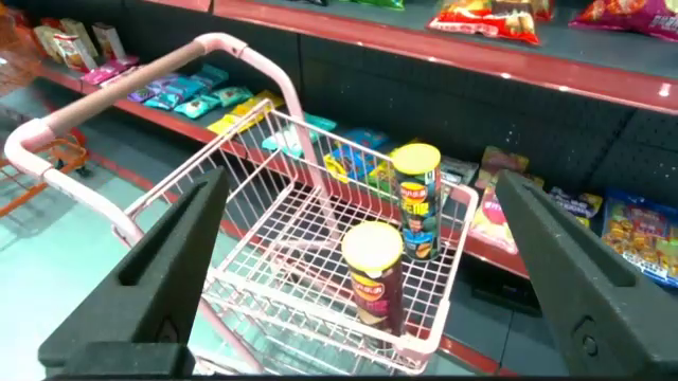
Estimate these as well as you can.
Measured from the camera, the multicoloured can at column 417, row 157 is 51.4 centimeters away.
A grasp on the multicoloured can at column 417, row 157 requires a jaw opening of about 6.1 centimeters.
